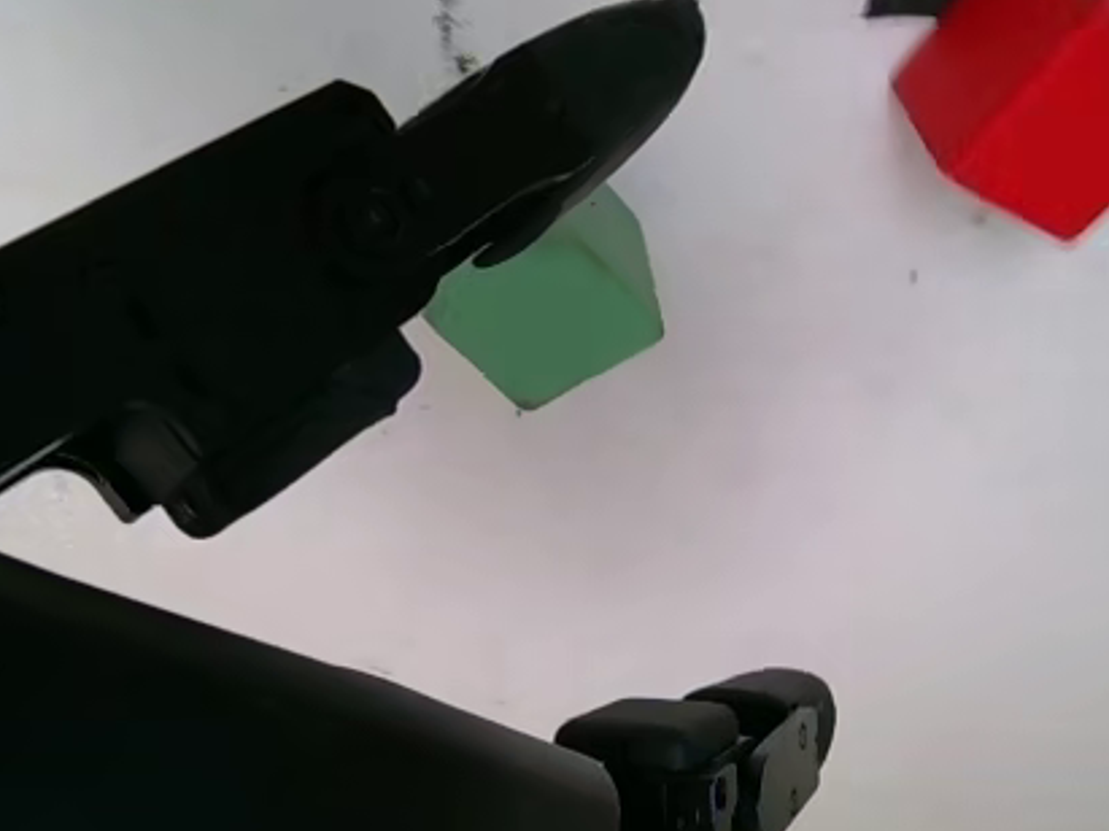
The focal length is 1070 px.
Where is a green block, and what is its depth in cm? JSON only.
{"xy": [554, 303], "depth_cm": 26.9}
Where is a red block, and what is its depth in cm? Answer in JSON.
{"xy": [1056, 71], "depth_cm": 23.2}
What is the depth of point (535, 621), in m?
0.476
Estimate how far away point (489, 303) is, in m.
0.269
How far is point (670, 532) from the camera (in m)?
0.430
